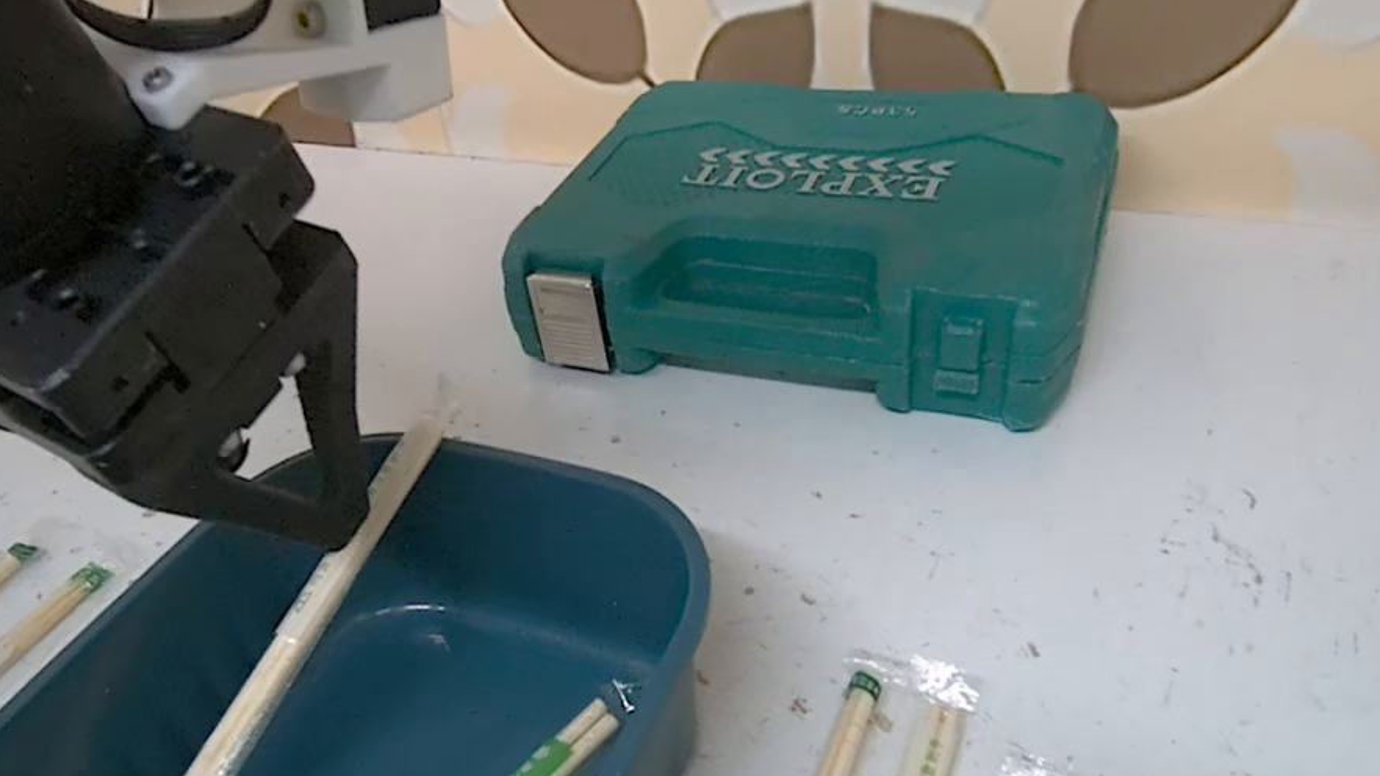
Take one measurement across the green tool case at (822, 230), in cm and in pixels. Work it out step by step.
True size ~ 23.8 cm
Endpoints: (554, 193), (1094, 269)
Size in the image = sqrt((1094 - 554)**2 + (269 - 193)**2) = 545 px
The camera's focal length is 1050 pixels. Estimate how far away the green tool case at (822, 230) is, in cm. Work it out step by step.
Distance from the camera = focal length * true size / size in the image = 1050 * 23.8 / 545 = 45.9 cm
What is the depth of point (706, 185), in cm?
48.0
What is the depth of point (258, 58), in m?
0.239
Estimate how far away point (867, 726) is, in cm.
32.3
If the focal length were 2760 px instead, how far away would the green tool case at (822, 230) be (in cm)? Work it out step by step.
Distance from the camera = focal length * true size / size in the image = 2760 * 23.8 / 545 = 120.5 cm
